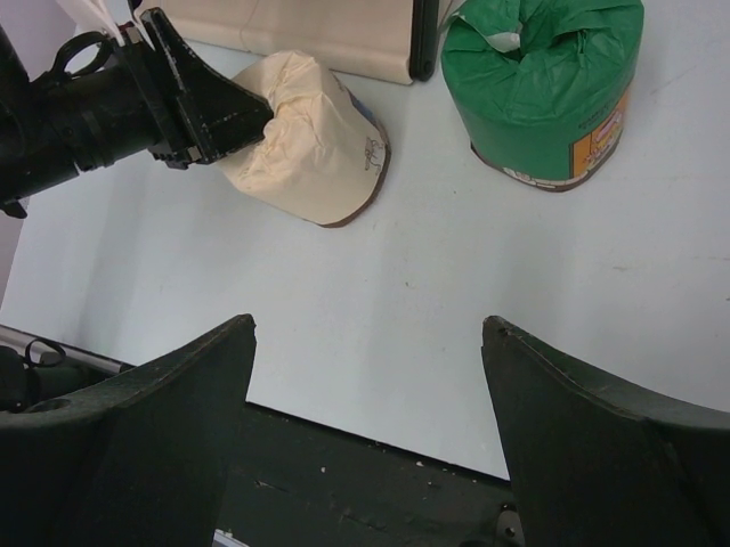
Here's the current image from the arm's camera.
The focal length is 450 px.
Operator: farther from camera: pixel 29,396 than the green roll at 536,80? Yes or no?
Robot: yes
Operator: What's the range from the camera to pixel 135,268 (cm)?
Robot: 55.2cm
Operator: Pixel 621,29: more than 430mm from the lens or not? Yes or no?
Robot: no
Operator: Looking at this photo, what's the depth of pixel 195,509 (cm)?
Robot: 10.0cm
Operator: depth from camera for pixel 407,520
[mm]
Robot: 345mm
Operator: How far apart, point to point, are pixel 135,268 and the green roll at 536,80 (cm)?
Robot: 50.2cm
